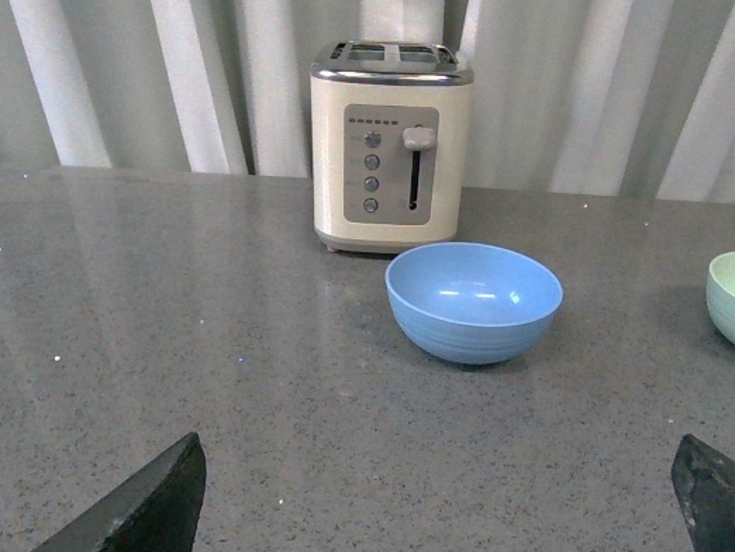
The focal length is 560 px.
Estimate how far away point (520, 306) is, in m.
0.47
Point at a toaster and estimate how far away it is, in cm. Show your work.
Pixel: (392, 102)
Opposite edges: (313, 146), (465, 146)
Span in pixels = 465 - 313 = 152 px
Actual span ~ 14.2 cm
Distance from the camera = focal length * actual span / span in pixels = 560 * 14.2 / 152 = 52.3 cm
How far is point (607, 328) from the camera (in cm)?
48.3
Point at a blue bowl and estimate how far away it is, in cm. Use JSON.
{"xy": [473, 303], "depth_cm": 48.9}
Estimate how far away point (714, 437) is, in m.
0.37
